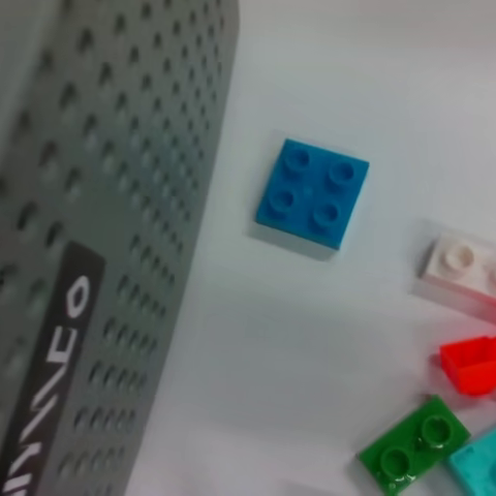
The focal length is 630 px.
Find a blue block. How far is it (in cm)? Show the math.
Pixel: (315, 183)
Opposite edges: (269, 177), (354, 206)
Size in the image = sqrt((354 - 269)^2 + (206 - 177)^2) = 90 px
True size ≈ 3.0 cm
Depth = focal length * true size / size in the image = 630 * 3.0 / 90 = 21.0 cm
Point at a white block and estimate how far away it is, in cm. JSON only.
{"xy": [475, 269], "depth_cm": 20.3}
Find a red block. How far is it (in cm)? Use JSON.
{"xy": [485, 364], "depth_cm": 19.3}
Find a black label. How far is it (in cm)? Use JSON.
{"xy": [28, 443], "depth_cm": 11.5}
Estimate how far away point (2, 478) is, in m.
0.11
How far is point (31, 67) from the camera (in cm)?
7.9
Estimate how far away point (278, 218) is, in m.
0.22
